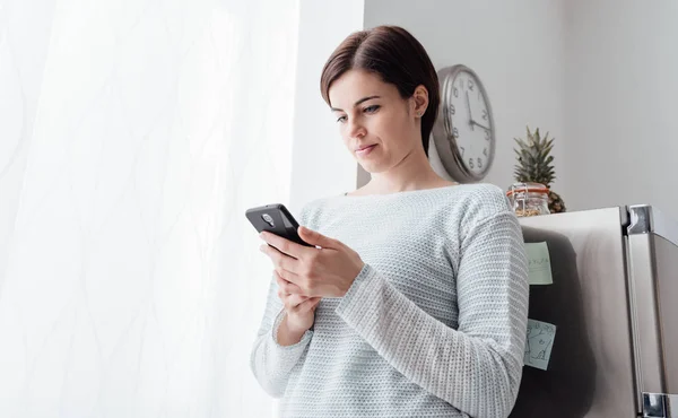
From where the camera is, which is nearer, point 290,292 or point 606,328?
point 290,292

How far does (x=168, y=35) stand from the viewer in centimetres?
118

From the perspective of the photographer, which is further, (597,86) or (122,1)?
(597,86)

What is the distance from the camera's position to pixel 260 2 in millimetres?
1398

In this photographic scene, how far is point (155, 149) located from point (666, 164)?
73.5 inches

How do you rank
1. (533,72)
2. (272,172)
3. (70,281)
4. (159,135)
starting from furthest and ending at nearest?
(533,72) → (272,172) → (159,135) → (70,281)

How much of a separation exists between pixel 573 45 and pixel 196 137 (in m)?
1.93

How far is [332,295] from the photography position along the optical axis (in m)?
0.83

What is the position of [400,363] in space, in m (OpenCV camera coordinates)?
(0.08, 0.21, 0.81)

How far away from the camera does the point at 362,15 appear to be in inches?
56.1

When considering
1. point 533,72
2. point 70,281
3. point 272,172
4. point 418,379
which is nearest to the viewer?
point 418,379

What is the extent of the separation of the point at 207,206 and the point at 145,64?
31 centimetres

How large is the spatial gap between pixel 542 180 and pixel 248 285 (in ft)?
2.48

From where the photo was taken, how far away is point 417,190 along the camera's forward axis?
1.09 metres

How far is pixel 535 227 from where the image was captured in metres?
1.19

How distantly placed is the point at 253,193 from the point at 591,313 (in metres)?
0.74

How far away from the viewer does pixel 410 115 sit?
3.58 ft

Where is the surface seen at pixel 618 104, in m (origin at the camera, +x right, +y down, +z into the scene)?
(1.10, -0.41, 2.35)

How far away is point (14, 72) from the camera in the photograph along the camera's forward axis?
0.89m

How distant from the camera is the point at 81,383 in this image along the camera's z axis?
96 cm

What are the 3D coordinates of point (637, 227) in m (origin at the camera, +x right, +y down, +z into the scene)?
(0.54, 0.03, 1.07)

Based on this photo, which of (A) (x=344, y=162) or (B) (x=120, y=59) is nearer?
(B) (x=120, y=59)

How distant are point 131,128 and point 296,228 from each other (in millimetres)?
467
